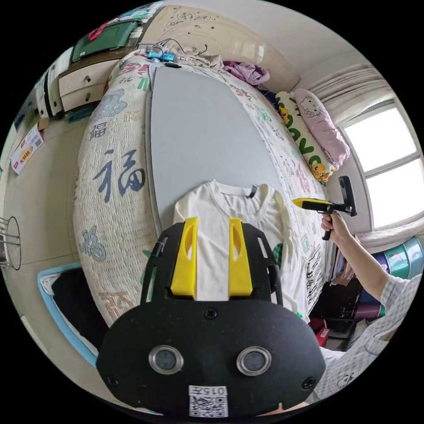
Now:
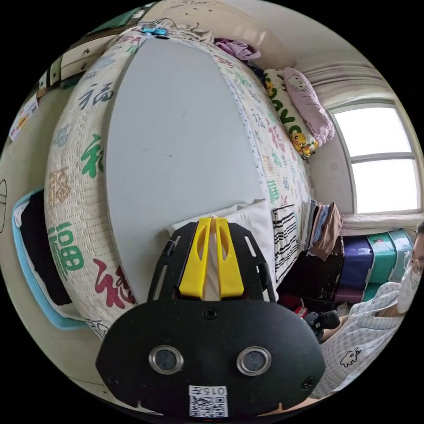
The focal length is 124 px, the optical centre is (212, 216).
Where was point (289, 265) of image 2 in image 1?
[315, 301]
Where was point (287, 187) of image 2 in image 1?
[314, 231]
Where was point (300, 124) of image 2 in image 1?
[319, 153]
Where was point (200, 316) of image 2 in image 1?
on the gripper
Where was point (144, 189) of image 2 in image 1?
hidden
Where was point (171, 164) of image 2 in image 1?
hidden
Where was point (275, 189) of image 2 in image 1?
[306, 242]
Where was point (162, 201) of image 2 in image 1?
hidden
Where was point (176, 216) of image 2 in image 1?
hidden
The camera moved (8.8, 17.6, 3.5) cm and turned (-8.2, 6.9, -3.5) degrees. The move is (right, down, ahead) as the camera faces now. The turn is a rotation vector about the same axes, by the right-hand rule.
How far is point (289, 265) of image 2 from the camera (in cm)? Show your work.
Match in image 1: (315, 301)
Lens distortion: too large to triangulate
Depth by eye: about 52.4 cm
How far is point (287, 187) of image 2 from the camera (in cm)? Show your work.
Match in image 1: (314, 231)
Lens distortion: too large to triangulate
Depth by eye: about 53.9 cm
